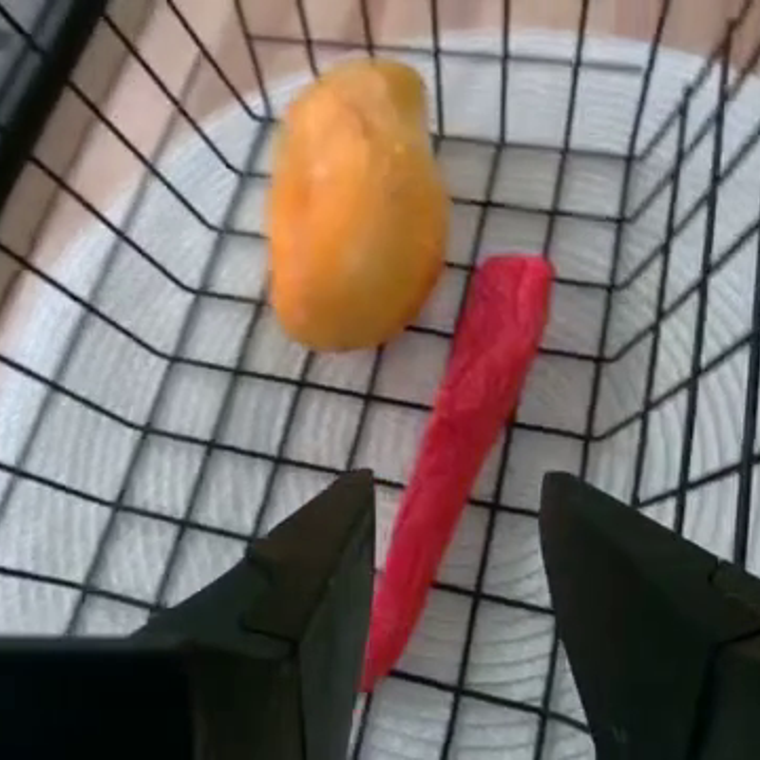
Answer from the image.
How far apart are the jaw tips and the red chili? Answer in a sentence. -> Distance is 10 centimetres.
